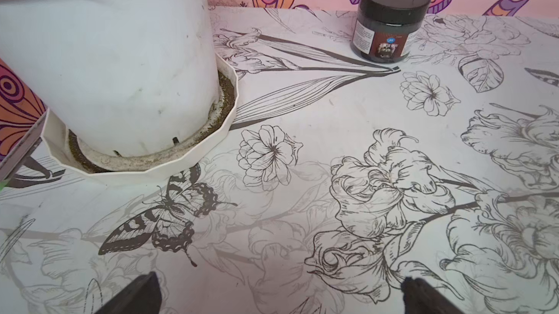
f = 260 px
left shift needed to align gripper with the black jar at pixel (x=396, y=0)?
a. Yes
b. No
b
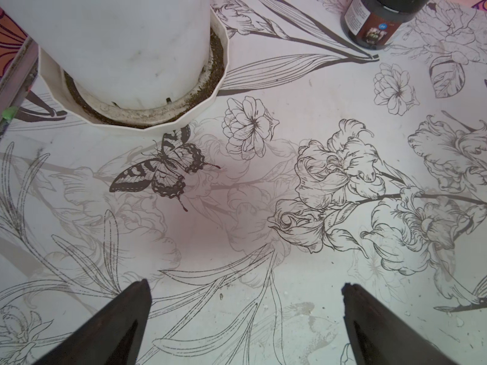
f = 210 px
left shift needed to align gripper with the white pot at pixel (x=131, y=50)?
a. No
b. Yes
b
